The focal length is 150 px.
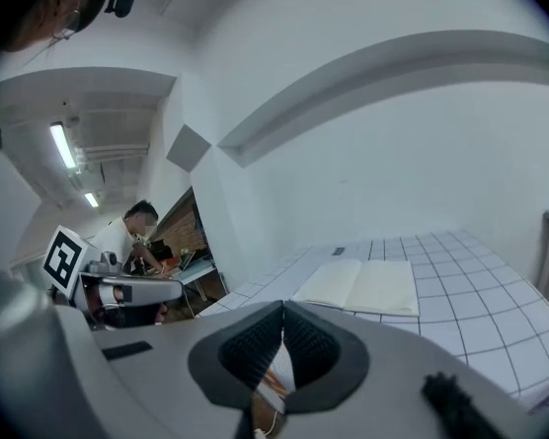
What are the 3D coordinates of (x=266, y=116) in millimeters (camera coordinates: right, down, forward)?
(-48, -527, 686)

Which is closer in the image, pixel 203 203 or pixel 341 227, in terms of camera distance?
pixel 341 227

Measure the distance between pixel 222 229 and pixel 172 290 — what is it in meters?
0.760

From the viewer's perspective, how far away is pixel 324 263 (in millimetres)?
502

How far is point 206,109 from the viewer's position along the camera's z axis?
802 mm

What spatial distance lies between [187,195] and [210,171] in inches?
31.21

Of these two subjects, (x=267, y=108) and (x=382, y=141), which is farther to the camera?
(x=267, y=108)

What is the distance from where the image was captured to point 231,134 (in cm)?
76.2

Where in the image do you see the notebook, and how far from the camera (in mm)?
(362, 284), 309 mm

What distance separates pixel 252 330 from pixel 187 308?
8.560ft

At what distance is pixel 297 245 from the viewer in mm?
824

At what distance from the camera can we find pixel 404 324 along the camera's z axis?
163mm

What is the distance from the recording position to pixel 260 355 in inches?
2.92

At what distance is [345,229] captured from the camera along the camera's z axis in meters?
0.643

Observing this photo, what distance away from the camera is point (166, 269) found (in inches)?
49.07

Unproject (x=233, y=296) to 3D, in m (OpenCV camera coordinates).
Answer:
(-0.140, 0.256, 0.457)

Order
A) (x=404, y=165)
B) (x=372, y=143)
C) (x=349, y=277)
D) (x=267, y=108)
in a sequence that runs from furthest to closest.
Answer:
(x=267, y=108), (x=372, y=143), (x=404, y=165), (x=349, y=277)

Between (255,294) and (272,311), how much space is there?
0.391 meters
